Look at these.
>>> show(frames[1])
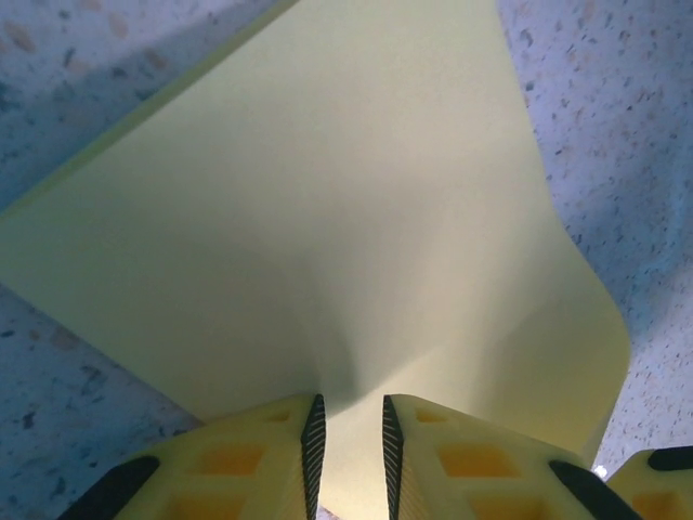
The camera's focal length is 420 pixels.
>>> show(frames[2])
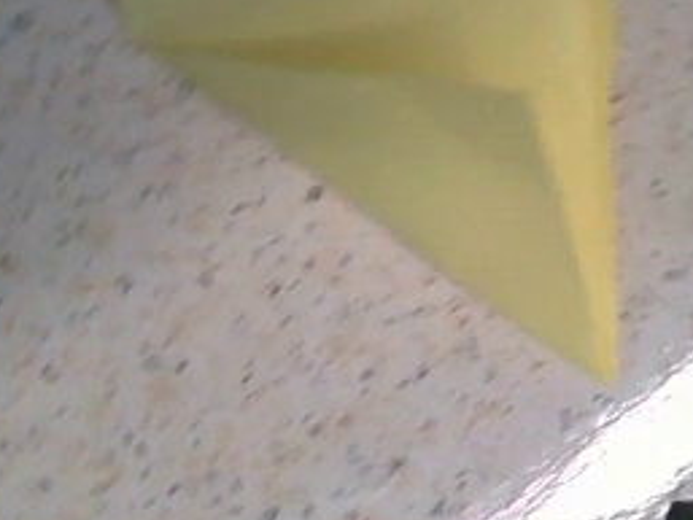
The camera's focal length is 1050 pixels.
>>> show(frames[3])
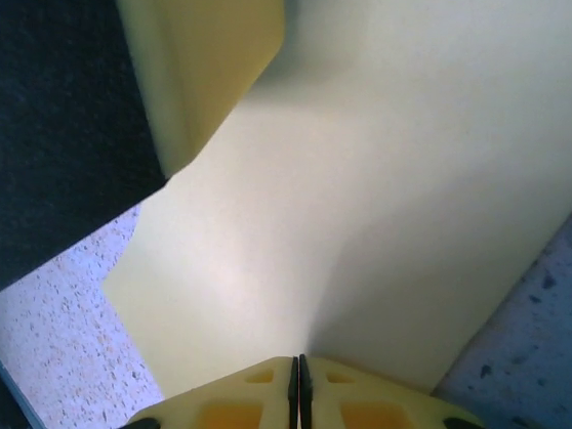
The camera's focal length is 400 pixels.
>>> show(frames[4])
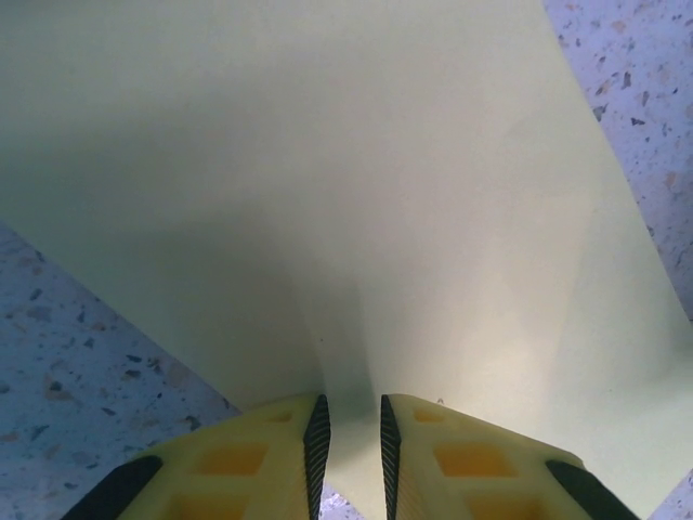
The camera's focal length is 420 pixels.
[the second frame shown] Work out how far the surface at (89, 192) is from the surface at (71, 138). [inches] 0.5
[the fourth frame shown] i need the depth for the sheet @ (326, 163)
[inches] 3.1
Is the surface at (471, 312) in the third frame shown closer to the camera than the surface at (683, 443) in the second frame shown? yes
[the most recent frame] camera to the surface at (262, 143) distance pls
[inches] 3.0
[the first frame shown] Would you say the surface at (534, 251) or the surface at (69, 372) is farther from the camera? surface at (534, 251)
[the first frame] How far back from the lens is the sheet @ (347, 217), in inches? 3.3
